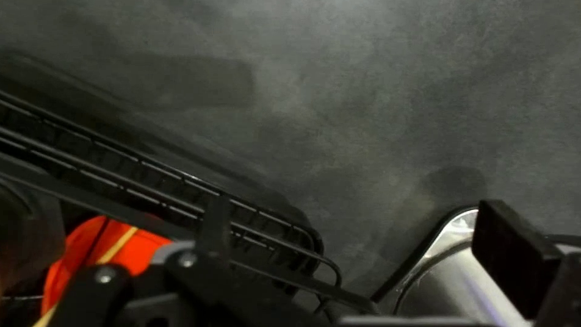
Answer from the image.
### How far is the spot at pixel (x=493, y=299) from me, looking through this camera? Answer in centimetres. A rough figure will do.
37 centimetres

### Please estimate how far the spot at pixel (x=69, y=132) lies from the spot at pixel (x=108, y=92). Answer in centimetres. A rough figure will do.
5 centimetres

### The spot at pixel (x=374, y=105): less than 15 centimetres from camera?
no

